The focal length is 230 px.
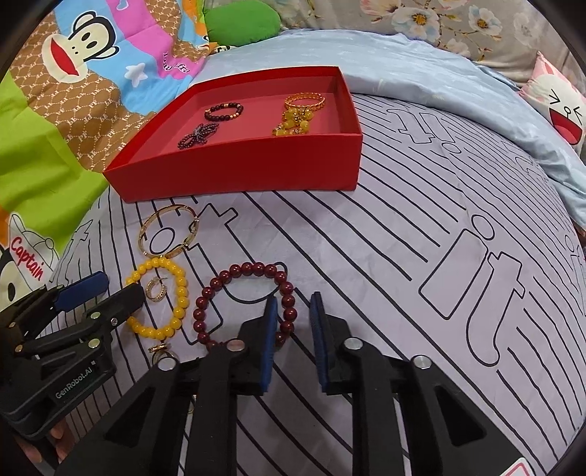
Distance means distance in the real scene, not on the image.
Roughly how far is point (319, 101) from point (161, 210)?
25.0 centimetres

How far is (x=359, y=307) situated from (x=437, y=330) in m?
0.052

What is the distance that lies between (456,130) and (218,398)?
0.362 m

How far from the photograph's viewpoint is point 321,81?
278 mm

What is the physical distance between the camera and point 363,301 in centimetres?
12.4

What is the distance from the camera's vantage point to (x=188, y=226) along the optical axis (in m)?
0.169

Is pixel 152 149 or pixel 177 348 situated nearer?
pixel 177 348

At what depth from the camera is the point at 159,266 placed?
151mm

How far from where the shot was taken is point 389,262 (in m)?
0.134

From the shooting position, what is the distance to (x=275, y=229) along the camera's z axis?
157 millimetres

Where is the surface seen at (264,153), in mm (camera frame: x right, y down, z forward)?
(-20, -63, 144)

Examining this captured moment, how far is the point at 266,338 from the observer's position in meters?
0.082

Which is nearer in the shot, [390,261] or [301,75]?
[390,261]

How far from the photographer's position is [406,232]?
0.474 feet

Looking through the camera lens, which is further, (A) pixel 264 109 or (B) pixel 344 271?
(A) pixel 264 109

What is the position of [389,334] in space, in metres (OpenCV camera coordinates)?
(0.053, 0.048, 0.111)

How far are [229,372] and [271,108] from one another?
31.3 cm
